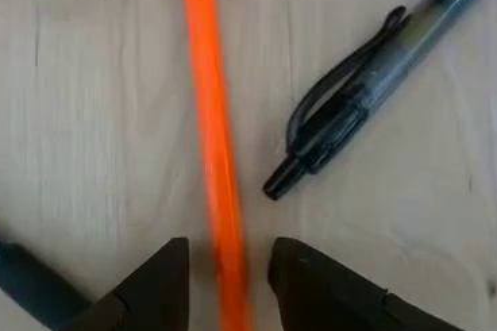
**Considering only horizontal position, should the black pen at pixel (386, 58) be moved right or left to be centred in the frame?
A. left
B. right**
A

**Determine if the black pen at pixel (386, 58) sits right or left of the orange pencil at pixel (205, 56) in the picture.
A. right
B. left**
A

